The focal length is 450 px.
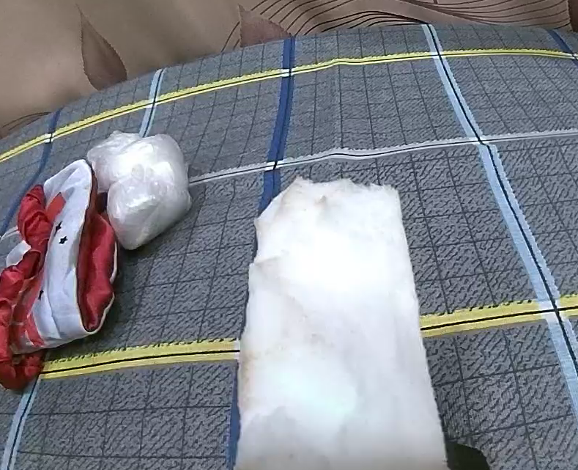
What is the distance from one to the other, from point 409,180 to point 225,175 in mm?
96

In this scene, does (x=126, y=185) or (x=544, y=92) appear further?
(x=544, y=92)

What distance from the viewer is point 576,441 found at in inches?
3.79

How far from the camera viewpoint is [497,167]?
0.627 ft

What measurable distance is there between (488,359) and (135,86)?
332mm

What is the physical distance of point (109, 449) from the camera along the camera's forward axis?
13.4 cm

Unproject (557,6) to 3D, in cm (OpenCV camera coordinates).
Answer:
(21.5, -20.5, 29.9)

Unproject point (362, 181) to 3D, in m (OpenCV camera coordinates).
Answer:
(0.033, -0.025, 0.205)

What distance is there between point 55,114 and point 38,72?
4.8 cm

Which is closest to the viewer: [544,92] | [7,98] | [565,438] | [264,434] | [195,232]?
[264,434]

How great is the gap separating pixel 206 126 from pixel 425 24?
0.619 feet

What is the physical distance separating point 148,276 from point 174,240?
0.90 inches

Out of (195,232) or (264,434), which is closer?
(264,434)

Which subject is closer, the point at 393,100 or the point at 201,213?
the point at 201,213

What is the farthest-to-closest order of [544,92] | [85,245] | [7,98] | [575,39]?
1. [7,98]
2. [575,39]
3. [544,92]
4. [85,245]

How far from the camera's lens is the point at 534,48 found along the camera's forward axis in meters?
0.281

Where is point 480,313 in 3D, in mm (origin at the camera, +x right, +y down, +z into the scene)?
(63, 25, 138)

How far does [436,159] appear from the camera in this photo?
0.205m

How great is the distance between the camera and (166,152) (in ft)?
0.696

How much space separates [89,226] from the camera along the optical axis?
187 mm

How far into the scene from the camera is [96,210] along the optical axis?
19.8 centimetres

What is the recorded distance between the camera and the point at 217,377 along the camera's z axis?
0.146m

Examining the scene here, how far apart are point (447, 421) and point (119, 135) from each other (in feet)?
0.664
